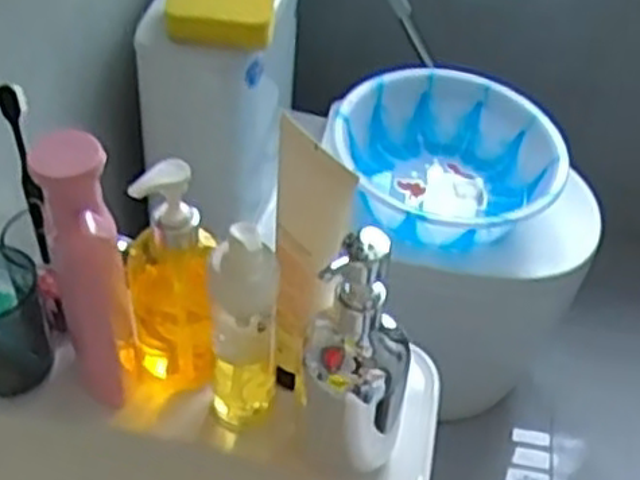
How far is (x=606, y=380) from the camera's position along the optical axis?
1631 millimetres

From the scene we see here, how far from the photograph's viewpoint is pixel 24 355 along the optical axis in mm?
674

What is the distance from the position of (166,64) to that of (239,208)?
12.11 inches

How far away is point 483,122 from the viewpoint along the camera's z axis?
4.487 ft

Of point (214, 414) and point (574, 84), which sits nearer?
point (214, 414)

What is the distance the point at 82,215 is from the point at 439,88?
886 millimetres

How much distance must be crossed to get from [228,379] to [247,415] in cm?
4.4

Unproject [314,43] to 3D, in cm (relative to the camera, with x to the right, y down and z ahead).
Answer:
(-1.0, -38.2, 176.9)

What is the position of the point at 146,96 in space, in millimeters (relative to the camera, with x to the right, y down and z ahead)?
(-221, -183, 1169)

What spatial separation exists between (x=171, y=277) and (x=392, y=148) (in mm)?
769

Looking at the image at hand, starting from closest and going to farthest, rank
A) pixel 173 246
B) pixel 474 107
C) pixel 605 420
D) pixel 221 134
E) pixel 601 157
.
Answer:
pixel 173 246, pixel 221 134, pixel 474 107, pixel 605 420, pixel 601 157

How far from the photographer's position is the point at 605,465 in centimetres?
161.0

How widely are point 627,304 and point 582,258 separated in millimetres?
406

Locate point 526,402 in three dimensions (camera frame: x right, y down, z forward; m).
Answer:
(0.374, 0.295, 1.621)

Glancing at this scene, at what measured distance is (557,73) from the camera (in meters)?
1.754

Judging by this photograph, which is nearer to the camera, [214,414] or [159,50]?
[214,414]

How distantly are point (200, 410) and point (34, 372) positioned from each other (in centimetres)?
12.4

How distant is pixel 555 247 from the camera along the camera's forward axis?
4.209ft

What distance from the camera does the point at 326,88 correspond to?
6.132 ft

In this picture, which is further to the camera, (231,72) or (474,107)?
(474,107)

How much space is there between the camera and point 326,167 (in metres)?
0.559

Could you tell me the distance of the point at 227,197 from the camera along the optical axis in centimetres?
133.2

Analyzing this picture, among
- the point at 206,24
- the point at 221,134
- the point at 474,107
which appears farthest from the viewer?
the point at 474,107
